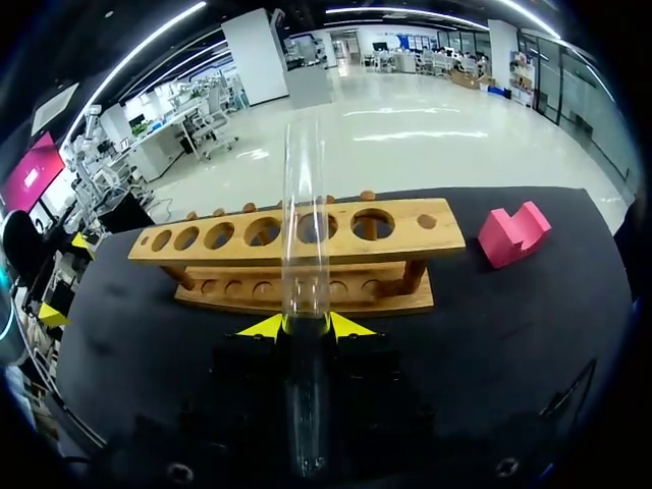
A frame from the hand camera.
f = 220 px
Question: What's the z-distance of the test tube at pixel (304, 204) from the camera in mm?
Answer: 98

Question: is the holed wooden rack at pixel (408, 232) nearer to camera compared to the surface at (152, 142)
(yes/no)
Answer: Yes

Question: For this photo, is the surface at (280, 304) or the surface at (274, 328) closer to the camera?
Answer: surface at (274, 328)

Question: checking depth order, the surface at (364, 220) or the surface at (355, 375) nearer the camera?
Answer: surface at (355, 375)

